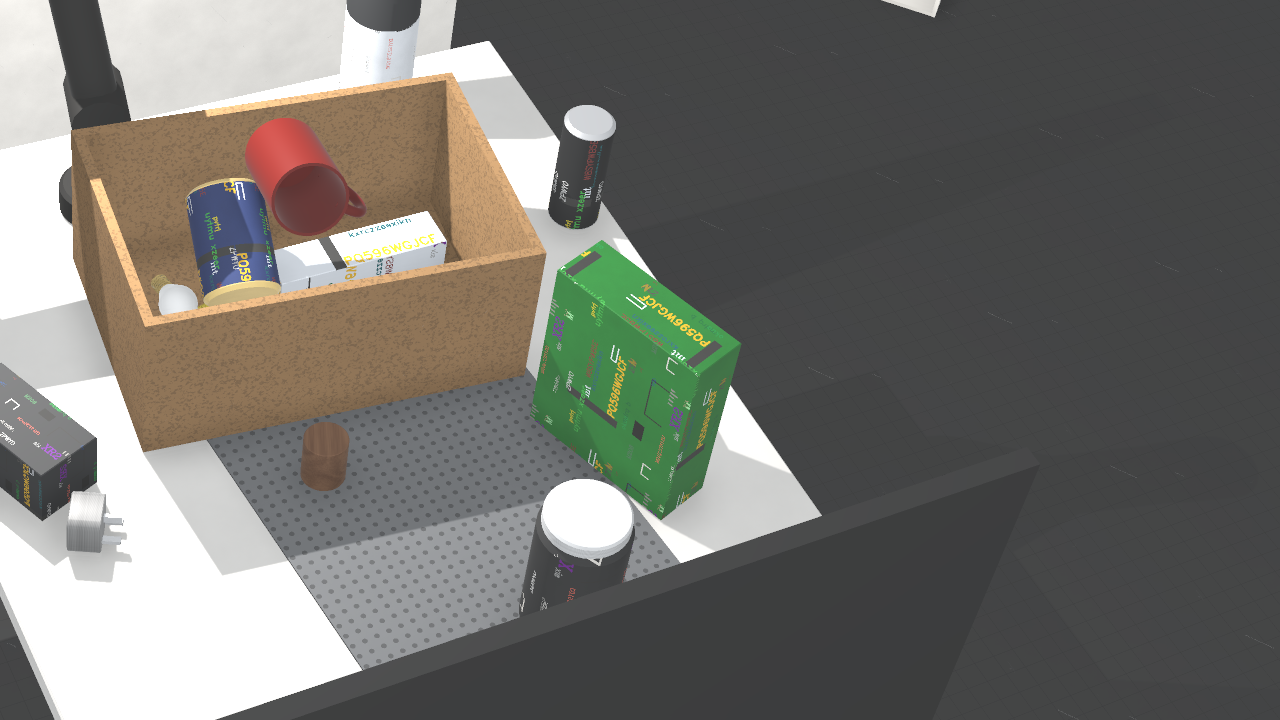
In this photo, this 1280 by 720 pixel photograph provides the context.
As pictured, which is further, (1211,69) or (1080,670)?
(1211,69)

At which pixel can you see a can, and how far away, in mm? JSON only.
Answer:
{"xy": [581, 167], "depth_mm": 2517}

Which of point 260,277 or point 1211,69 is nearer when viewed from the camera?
point 260,277

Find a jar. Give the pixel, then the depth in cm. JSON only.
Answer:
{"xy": [577, 544], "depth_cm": 210.7}

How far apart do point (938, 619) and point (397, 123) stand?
0.748m

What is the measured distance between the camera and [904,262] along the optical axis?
3.803m

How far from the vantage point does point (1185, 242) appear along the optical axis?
393.7 centimetres

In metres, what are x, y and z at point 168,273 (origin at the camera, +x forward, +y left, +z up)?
(2.447, 0.465, 0.085)

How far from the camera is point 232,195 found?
92.19 inches

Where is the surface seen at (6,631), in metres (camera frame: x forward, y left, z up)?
(3.091, 0.789, -0.338)

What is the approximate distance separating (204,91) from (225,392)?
1.947 ft

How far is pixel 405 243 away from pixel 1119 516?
56.25 inches

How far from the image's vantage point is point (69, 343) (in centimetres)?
237.2

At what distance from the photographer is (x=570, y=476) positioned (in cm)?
235.4

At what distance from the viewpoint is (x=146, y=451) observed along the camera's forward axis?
2294 mm

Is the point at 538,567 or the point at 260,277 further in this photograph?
the point at 260,277

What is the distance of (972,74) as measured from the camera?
162.99 inches

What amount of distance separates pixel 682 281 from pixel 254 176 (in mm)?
1437

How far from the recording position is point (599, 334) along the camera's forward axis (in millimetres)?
2255
